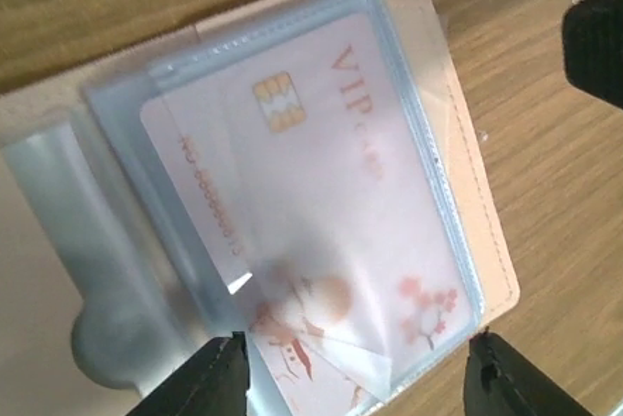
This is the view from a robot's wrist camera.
Operator: quick one: in the image, would the beige card holder at x=2, y=406 go down or up to get to the white VIP card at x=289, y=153?
A. up B. down
Robot: A
Operator: which way do i move the gripper sideways to line up with the beige card holder at x=2, y=406?
A. right B. left
Robot: B
Operator: Which way, left or right, should the beige card holder at x=2, y=406 be dragged across the image to reach the white VIP card?
A. right B. left
Robot: A
